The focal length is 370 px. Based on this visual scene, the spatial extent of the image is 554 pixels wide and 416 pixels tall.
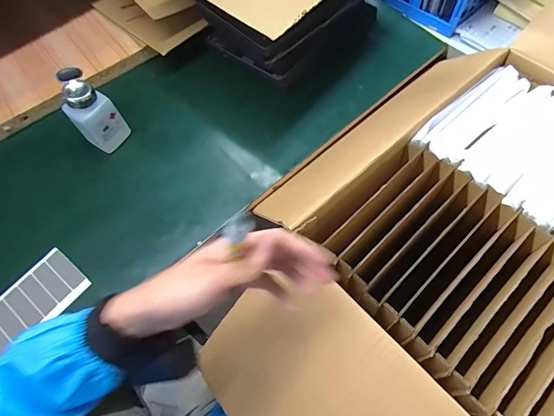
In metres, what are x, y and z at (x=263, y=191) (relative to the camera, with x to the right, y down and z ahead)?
(-0.020, -0.024, 0.525)

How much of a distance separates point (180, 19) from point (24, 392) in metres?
0.559

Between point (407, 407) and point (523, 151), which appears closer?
point (407, 407)

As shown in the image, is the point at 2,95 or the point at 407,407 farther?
the point at 2,95

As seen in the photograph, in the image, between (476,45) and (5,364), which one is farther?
(476,45)

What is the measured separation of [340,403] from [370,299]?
12.1 centimetres

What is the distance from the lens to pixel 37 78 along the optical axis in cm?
63.7

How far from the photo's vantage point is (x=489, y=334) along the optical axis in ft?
1.387

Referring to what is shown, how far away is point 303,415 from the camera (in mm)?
418

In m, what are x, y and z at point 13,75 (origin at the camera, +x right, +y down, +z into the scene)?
(-0.431, -0.216, 0.599)

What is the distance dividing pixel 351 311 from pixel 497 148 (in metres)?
0.297

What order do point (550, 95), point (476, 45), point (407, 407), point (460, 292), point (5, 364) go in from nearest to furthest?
1. point (5, 364)
2. point (407, 407)
3. point (460, 292)
4. point (550, 95)
5. point (476, 45)

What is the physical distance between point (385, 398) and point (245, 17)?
56.7 centimetres

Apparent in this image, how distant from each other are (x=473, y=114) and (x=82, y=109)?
53.8 cm

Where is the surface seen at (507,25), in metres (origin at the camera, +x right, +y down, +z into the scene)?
(0.399, -0.315, 0.633)

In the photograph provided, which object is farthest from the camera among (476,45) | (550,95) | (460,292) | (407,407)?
(476,45)

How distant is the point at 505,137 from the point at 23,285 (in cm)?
68.0

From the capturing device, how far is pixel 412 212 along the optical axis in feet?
1.519

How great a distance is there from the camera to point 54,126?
62.1 centimetres

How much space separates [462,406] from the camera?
39.3cm

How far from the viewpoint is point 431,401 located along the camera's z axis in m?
0.396

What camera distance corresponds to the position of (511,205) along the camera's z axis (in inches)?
17.57

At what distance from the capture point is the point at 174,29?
625 millimetres
